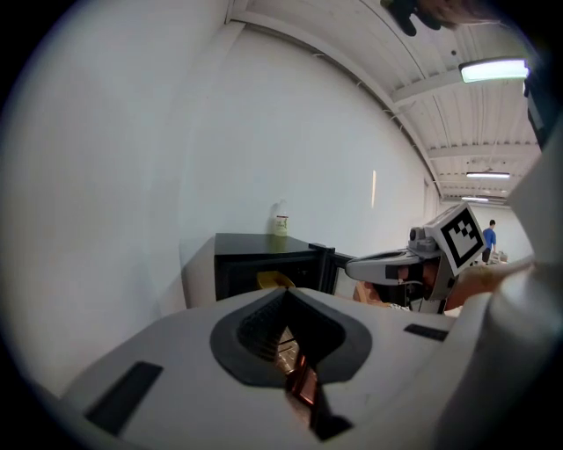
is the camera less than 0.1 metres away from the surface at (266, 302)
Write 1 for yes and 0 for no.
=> 1
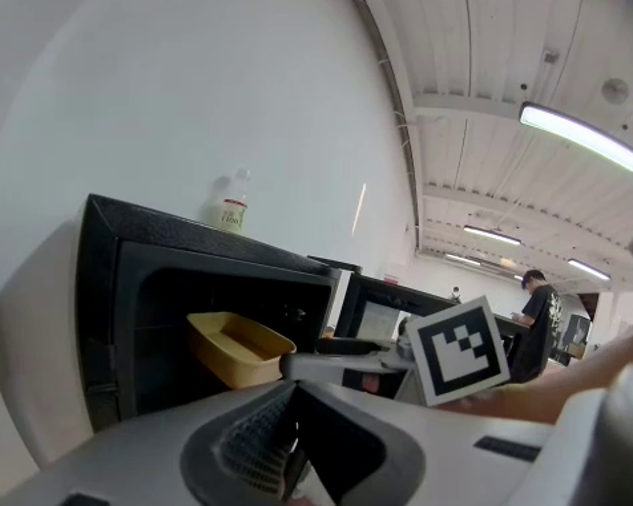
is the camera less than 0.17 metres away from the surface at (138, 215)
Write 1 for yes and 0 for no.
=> 1
